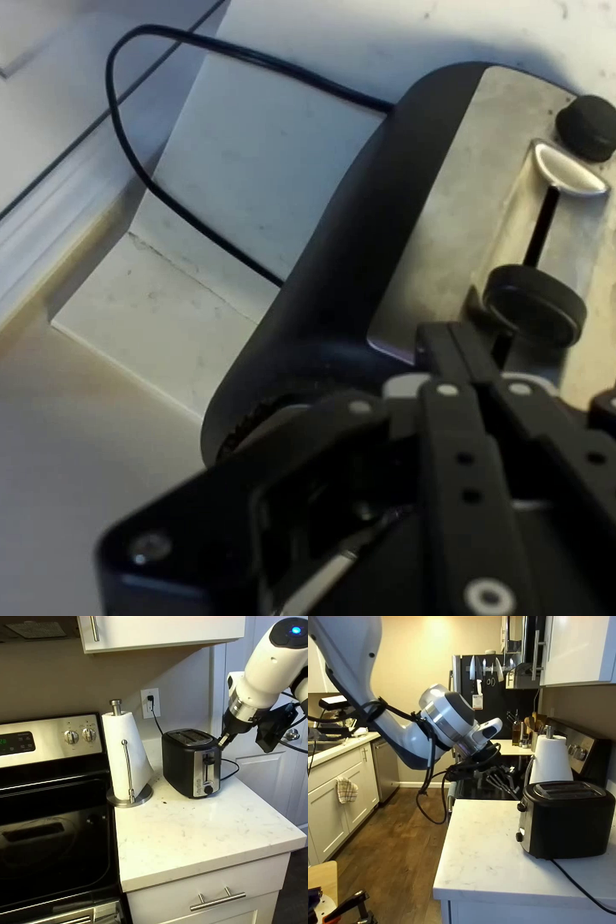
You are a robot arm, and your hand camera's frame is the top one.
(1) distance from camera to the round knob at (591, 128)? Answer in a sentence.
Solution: The z-distance from the camera to the round knob at (591, 128) is 25.4cm.
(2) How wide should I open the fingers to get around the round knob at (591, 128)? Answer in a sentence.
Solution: To fit around the round knob at (591, 128), the fingers should spread 2.7cm.
